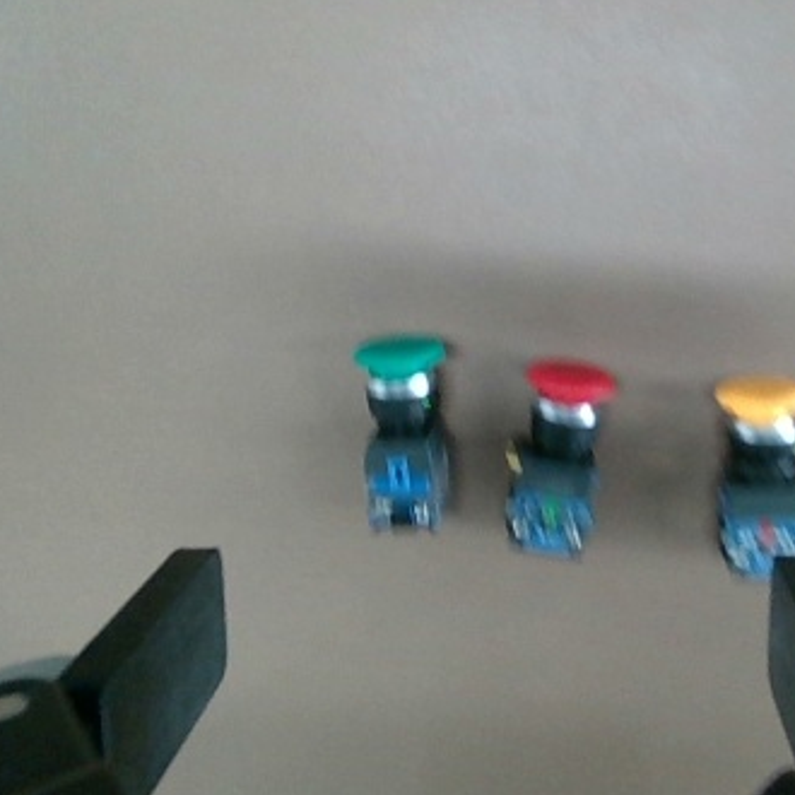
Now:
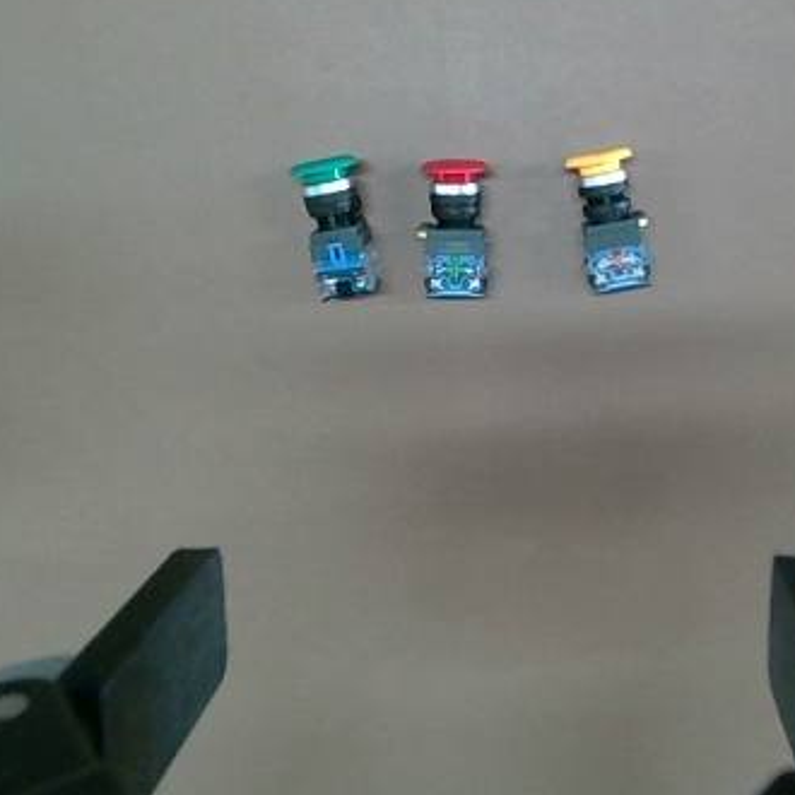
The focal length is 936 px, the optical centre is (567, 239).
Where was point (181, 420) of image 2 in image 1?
hidden
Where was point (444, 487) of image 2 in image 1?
[486, 768]
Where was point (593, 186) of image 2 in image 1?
[750, 440]
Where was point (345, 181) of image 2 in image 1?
[424, 381]
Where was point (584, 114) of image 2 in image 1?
[747, 325]
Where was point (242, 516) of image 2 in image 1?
[222, 759]
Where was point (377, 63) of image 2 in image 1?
[487, 218]
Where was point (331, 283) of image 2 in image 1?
[384, 505]
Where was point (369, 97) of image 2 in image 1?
[471, 260]
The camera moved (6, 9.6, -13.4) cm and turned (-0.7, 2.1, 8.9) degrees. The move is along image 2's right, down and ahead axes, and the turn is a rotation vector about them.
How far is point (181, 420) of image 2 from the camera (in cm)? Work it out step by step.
Match in image 1: hidden, so can't triangulate
Depth by eye ≈ 56.6 cm
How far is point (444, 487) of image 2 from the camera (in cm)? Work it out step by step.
Match in image 1: (486, 768)
Lens distortion: small
Without the rotation = (486, 768) rotated by (0.7, -2.1, -8.9) degrees = (534, 763)
Shift in y = 763 - 487 = 276 px
Pixels from centre = 763 - 239 = 524 px
Depth = (focal length × move down - pixels from centre × move ahead) / shift = (936 × 9.6 - 524 × (-13.4)) / 276 = (8985.6 - (-7021.6)) / 276 = 16007.2 / 276 = 58.0 cm
